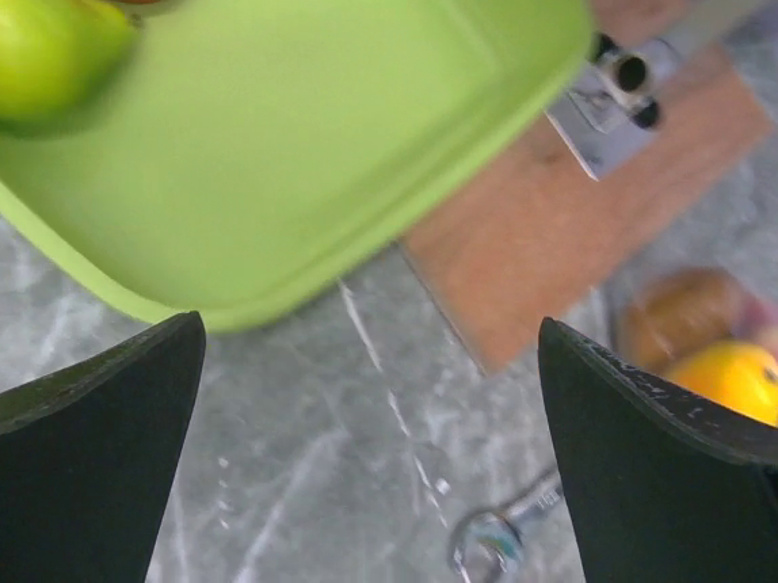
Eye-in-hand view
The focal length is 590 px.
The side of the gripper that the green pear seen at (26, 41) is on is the left.
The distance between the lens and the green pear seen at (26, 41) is 25.2 centimetres.
